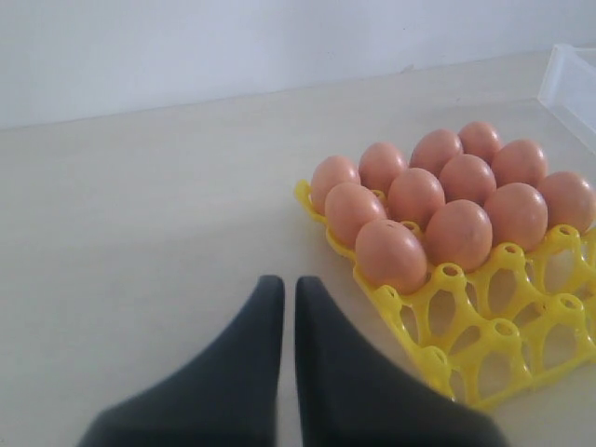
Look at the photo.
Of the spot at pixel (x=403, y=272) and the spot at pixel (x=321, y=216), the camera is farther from the spot at pixel (x=321, y=216).
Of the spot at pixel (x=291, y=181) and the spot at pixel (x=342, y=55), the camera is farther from the spot at pixel (x=342, y=55).
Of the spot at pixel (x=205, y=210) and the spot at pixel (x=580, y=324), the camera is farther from the spot at pixel (x=205, y=210).
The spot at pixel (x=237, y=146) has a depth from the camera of 16.9 inches.
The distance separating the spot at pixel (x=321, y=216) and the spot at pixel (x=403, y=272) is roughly 3.1 inches.
